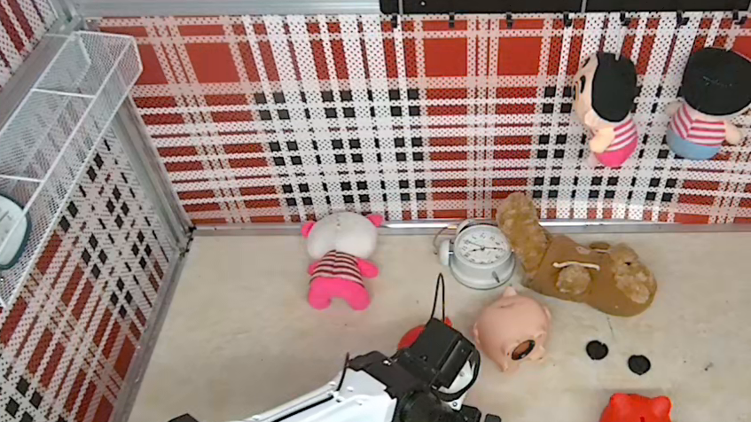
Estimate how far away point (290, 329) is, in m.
1.096
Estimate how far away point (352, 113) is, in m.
1.099
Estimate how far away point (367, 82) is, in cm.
104.7
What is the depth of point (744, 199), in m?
1.235
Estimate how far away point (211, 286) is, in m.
1.153
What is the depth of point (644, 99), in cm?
108.3
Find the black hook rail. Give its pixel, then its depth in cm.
(389, 6), 90.3 cm
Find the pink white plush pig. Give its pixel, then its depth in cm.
(340, 245), 113.1 cm
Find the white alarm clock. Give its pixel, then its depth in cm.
(477, 254), 114.4 cm
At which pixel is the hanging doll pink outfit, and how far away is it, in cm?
(607, 92), 98.4 cm
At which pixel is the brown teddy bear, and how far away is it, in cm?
(603, 277), 104.4 cm
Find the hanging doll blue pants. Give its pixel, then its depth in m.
(717, 84), 0.942 m
